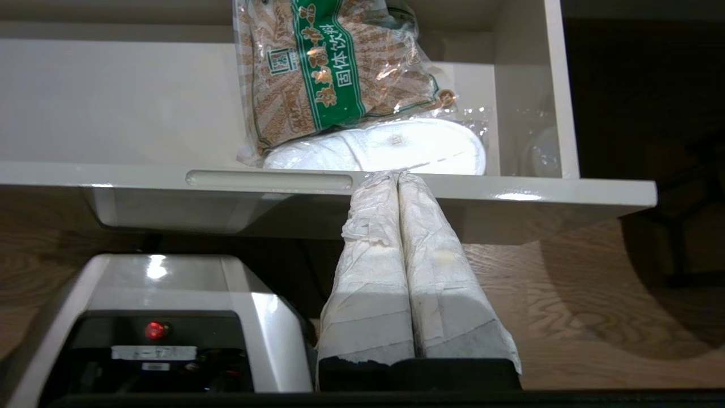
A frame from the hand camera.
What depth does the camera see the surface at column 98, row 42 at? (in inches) 21.0 in.
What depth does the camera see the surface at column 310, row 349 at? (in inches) 23.5 in.
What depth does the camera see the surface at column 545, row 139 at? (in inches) 14.2 in.
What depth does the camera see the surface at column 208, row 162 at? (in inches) 19.5 in.
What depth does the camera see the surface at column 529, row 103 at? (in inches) 15.7 in.
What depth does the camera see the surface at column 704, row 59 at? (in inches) 39.1 in.
